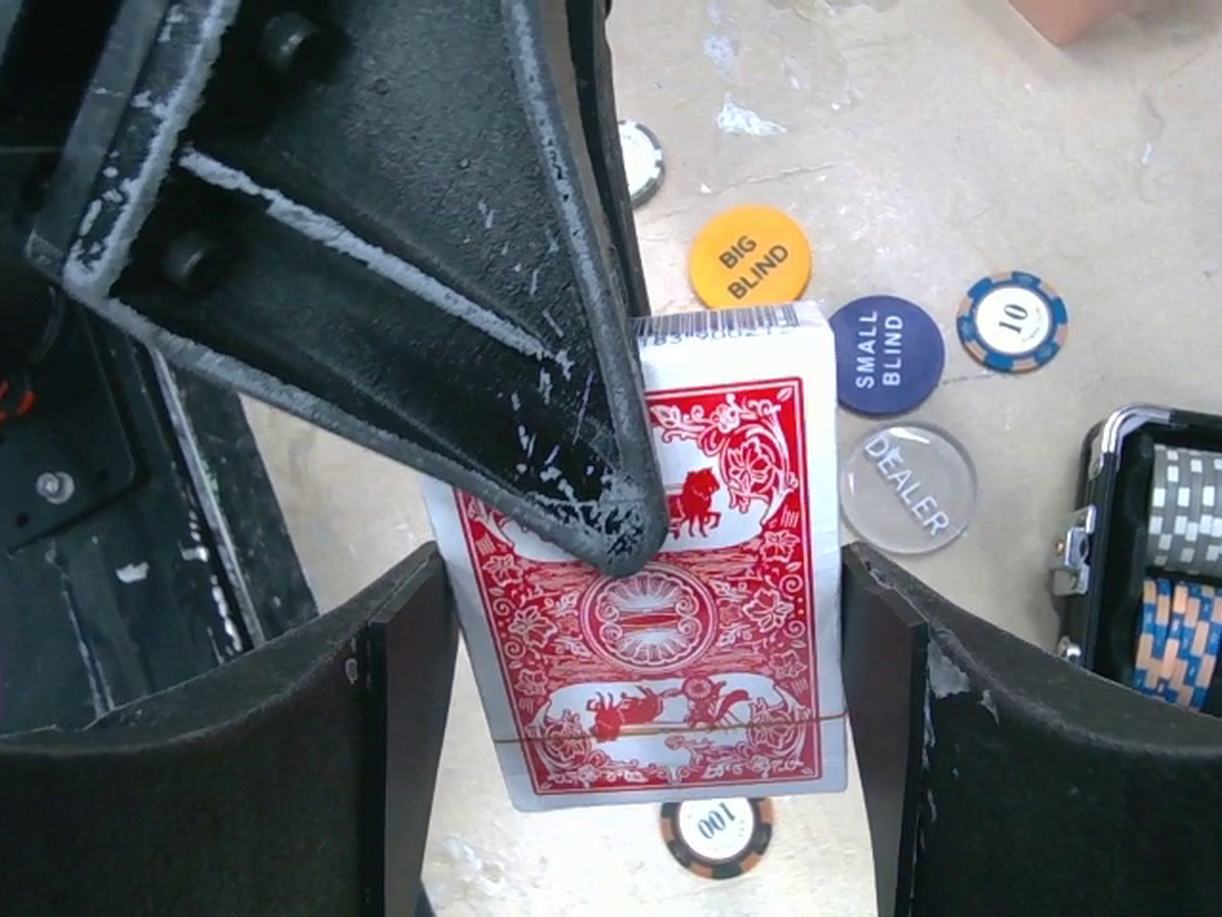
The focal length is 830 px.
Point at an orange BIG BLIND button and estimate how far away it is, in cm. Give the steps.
Pixel: (749, 258)
Edge pixels: (688, 261), (810, 249)
Size in the image = √((810 - 688)² + (261 - 249)²) = 123 px
True size ≈ 4.9 cm
Depth = focal length · true size / size in the image = 830 · 4.9 / 123 = 33.1 cm
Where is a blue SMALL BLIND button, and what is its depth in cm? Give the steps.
Pixel: (886, 352)
Edge pixels: (884, 294), (894, 416)
Size in the image = √((894 - 884)² + (416 - 294)²) = 122 px
True size ≈ 4.8 cm
Depth = focal length · true size / size in the image = 830 · 4.8 / 122 = 32.7 cm
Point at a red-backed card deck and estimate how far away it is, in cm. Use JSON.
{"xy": [676, 669], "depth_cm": 14.1}
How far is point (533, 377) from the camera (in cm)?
11.6
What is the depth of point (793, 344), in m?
0.118
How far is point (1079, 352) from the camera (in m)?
0.309
